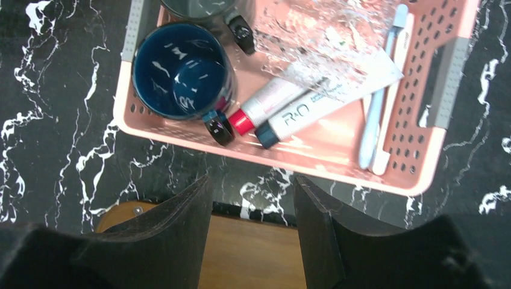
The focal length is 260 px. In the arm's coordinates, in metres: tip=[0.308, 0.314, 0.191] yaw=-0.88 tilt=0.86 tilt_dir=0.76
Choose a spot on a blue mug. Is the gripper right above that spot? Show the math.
Blue mug: pixel (181, 72)
Spot straight below the gripper: (254, 164)
Offset right in the image ≈ -0.089 m
Offset up in the image ≈ 0.104 m
Image right, in the arm's axes = (cos(yaw), sin(yaw)) = (cos(-0.88), sin(-0.88)) = (0.637, -0.771)
Image up, in the arm's axes = (-sin(yaw), cos(yaw)) = (0.771, 0.637)
Move = offset right * image right + offset up * image up = -0.089 * (0.637, -0.771) + 0.104 * (0.771, 0.637) = (0.023, 0.135) m
Goal = tip + move = (0.308, 0.314) + (0.023, 0.135) = (0.331, 0.449) m
Distance to move = sqrt(0.023^2 + 0.135^2) = 0.137 m
Lined up (within 0.02 m)? 0.137 >= 0.02, so no
